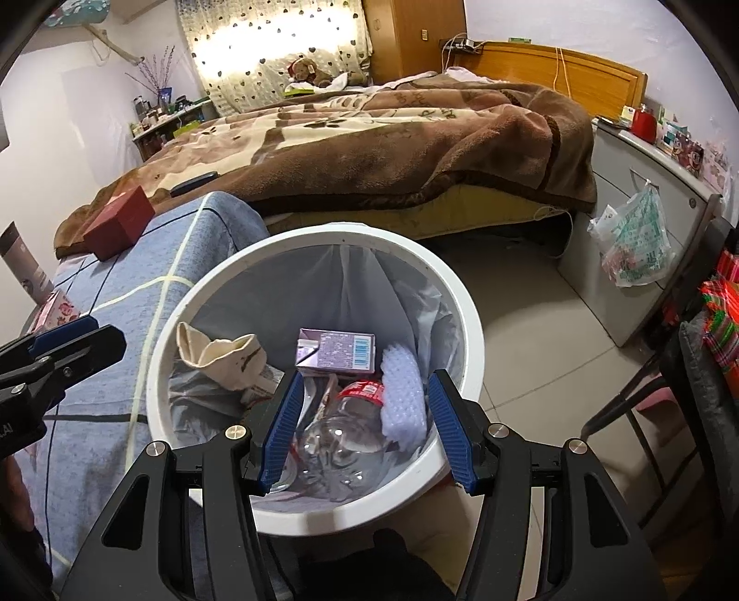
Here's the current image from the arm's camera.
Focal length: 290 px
[request] how wide would u say the flat purple carton is
No need to be exact.
[reply] 0.04 m
[request] Let me know the length of the flat purple carton. No need to be exact.
[reply] 0.07 m
[request] The flat purple carton vs the bumpy white foam sleeve, which is nearer the lens?
[reply] The bumpy white foam sleeve
[request] Say the depth of the round white trash bin. No need to be exact.
[reply] 0.17 m
